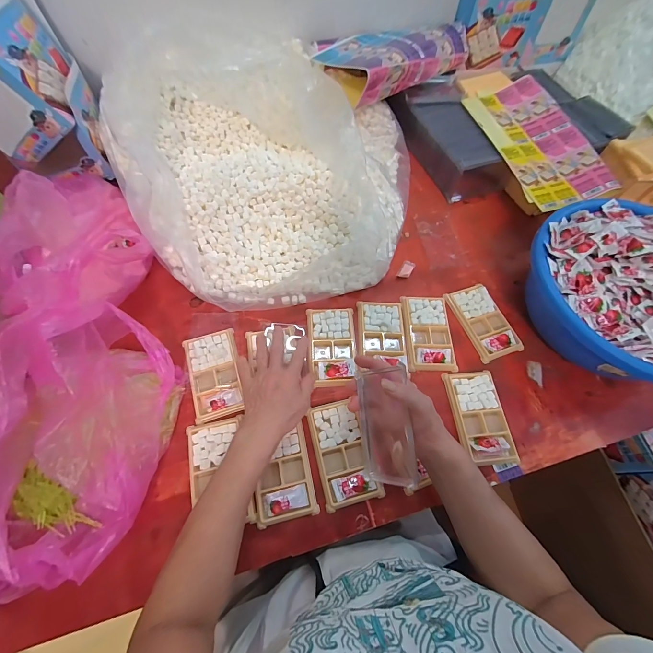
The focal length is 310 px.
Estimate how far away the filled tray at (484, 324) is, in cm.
54.8
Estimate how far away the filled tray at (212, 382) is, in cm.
48.7
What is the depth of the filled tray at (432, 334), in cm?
53.6
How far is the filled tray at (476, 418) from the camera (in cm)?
47.5
